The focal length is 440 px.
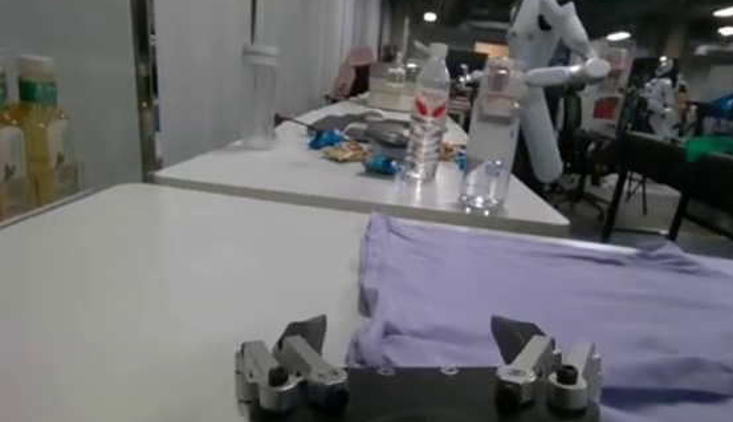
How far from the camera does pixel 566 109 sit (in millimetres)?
3678

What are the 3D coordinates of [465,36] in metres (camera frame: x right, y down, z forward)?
(1.364, -2.376, 5.969)

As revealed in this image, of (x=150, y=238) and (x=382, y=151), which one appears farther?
(x=382, y=151)

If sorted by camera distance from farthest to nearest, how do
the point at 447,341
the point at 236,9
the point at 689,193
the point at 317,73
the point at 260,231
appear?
the point at 317,73
the point at 236,9
the point at 689,193
the point at 260,231
the point at 447,341

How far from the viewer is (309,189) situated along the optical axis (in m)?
0.627

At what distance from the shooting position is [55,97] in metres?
0.617

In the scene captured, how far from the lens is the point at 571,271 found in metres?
0.434

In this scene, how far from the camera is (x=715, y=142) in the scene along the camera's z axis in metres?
2.357

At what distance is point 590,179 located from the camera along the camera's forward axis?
3.823 meters

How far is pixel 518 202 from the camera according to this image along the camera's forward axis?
2.226ft

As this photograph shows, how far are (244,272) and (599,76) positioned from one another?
190.6 cm

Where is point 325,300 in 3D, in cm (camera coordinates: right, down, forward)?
(-3.1, 6.8, 33.2)

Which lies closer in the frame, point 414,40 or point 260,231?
point 260,231

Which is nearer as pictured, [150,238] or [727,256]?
[150,238]

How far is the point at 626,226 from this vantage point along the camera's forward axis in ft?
11.076

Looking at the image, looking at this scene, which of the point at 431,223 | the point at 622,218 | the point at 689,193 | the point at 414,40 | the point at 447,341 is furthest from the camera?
the point at 414,40

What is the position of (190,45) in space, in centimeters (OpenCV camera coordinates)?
(-86.0, -80.5, 217.9)

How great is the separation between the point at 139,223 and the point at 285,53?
342.3cm

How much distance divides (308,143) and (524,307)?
0.683 metres

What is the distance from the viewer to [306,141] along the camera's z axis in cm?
102.1

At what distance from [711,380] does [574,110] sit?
386.4 centimetres

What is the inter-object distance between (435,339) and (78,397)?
0.679ft

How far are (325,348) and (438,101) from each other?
0.560m
